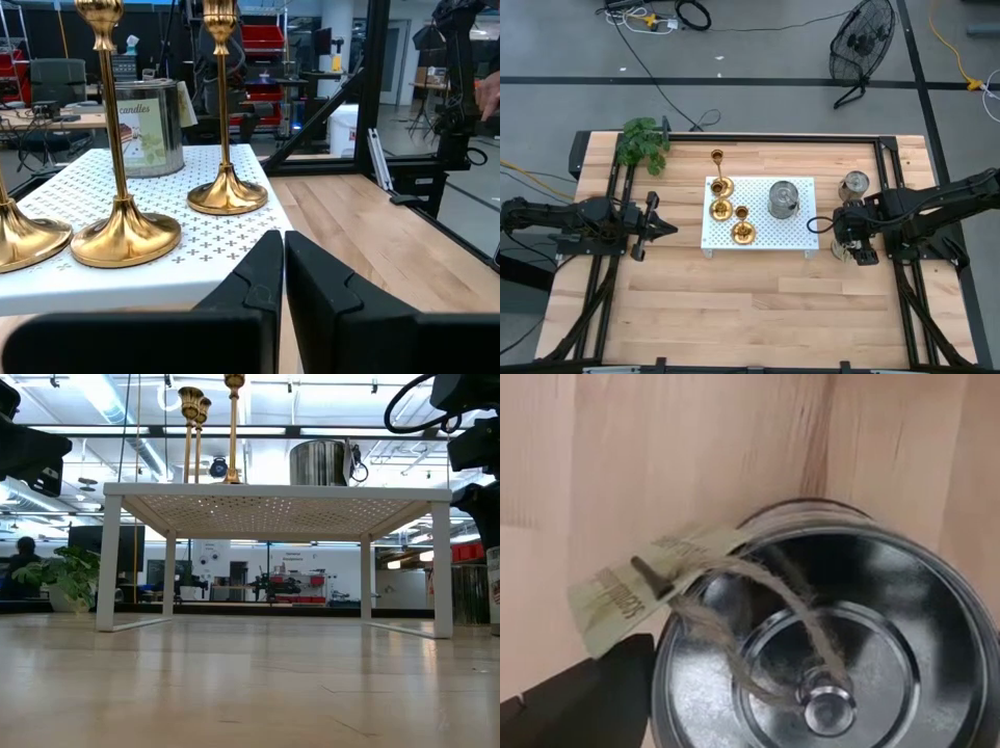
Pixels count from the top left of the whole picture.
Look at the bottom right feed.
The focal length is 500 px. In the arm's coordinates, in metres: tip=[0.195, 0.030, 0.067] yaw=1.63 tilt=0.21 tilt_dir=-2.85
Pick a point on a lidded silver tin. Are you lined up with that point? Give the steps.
Lidded silver tin: pixel (829, 690)
Where the gripper would land: (828, 653)
Offset right in the picture ≈ 0.000 m
Offset up in the picture ≈ -0.005 m
Picture right, in the arm's axes = (cos(yaw), sin(yaw)) = (cos(1.63), sin(1.63)) = (-0.059, 0.998)
Picture up, in the arm's axes = (-sin(yaw), cos(yaw)) = (-0.998, -0.059)
Move = offset right × picture right + offset up × picture up = 0.000 × (-0.059, 0.998) + (-0.005) × (-0.998, -0.059) = (0.005, 0.000) m
Goal = tip + move = (0.195, 0.030) + (0.005, 0.000) = (0.200, 0.030) m
Distance to move = √(0.005² + 0.000²) = 0.005 m
Lined up (within 0.02 m)? 0.005 < 0.02, so yes
